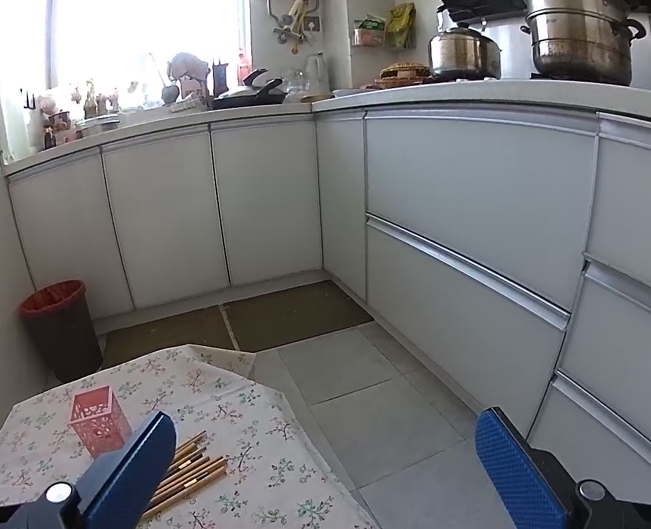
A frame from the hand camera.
farther target (the spot at (x=110, y=347), the spot at (x=121, y=117))	The spot at (x=121, y=117)
distance from camera to the spot at (x=22, y=195)	0.99 m
the spot at (x=476, y=237) distance from lens	0.71 m
farther from viewpoint the spot at (x=499, y=60) vs the spot at (x=349, y=66)	The spot at (x=349, y=66)
the spot at (x=255, y=130) distance to camera	1.29 m
